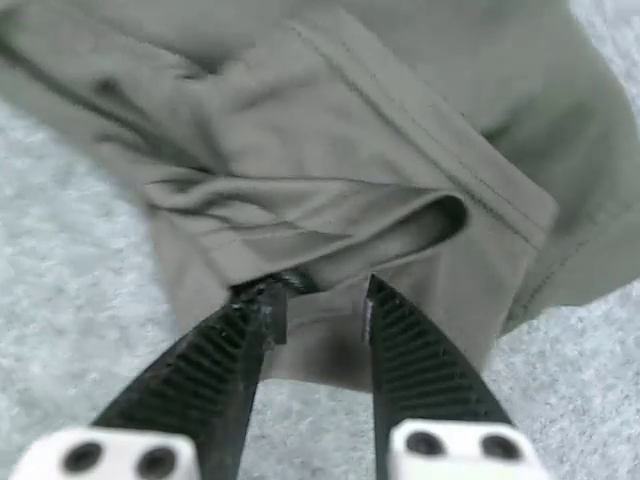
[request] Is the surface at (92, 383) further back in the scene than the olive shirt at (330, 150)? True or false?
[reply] true
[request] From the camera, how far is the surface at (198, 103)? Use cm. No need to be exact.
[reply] 13
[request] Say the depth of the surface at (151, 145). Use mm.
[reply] 137
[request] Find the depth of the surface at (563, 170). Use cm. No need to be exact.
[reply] 15
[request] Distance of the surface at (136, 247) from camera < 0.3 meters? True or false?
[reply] true
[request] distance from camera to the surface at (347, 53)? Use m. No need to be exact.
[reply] 0.13
